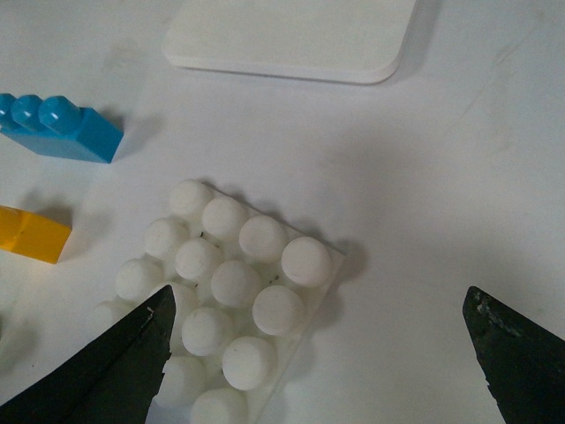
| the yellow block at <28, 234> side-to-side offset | 18.3 cm left |
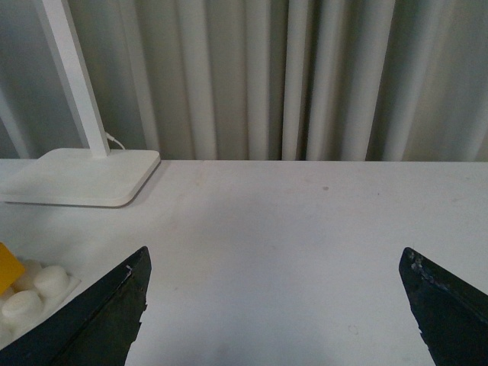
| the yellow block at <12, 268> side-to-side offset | 20.8 cm left |
